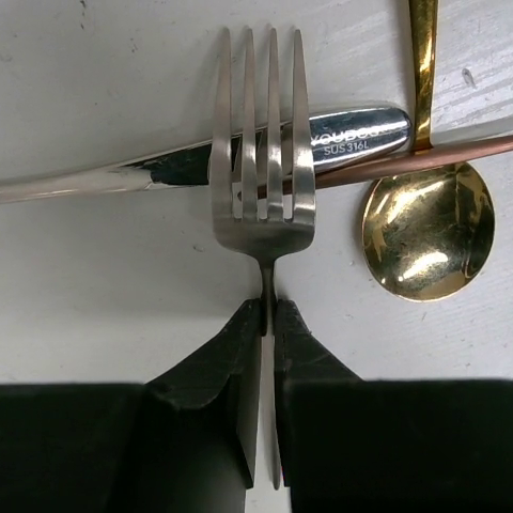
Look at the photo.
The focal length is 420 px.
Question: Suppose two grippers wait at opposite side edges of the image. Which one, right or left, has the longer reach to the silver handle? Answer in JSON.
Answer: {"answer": "left"}

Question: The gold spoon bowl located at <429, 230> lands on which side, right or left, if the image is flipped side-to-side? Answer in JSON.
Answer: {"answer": "left"}

